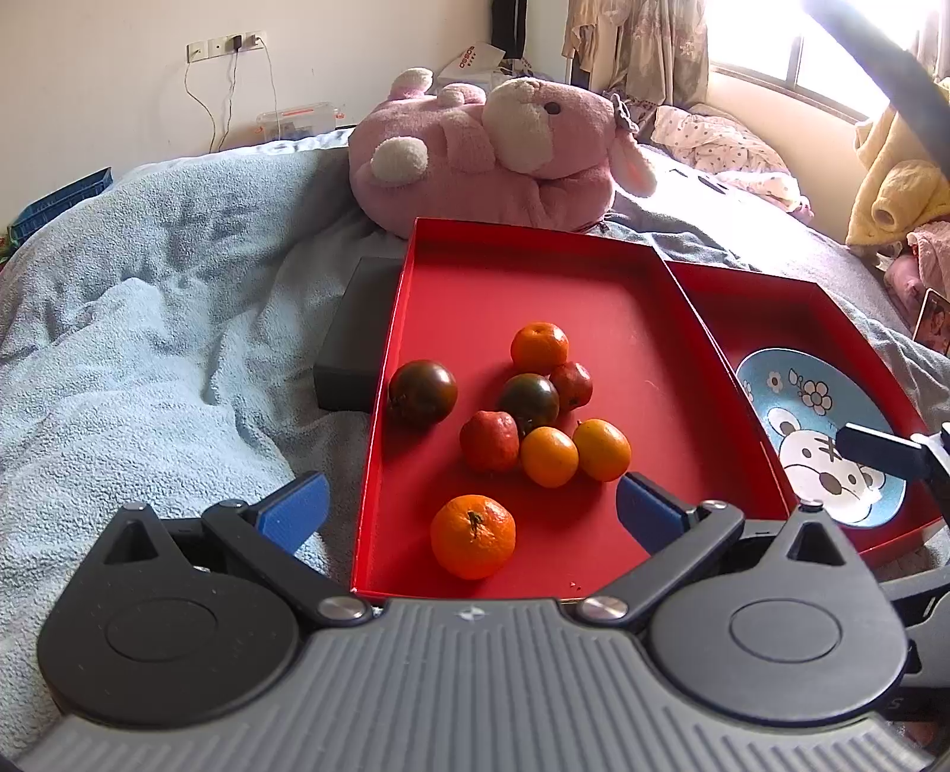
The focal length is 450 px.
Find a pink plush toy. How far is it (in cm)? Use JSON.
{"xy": [499, 155], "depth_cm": 48.7}
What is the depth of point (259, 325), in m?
0.38
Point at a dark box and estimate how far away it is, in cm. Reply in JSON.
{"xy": [352, 332], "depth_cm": 32.7}
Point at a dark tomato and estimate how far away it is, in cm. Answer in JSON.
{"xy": [423, 391], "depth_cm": 25.0}
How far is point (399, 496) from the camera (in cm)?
23.1
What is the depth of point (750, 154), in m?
1.56
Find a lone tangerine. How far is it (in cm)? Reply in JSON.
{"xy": [473, 536], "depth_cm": 18.8}
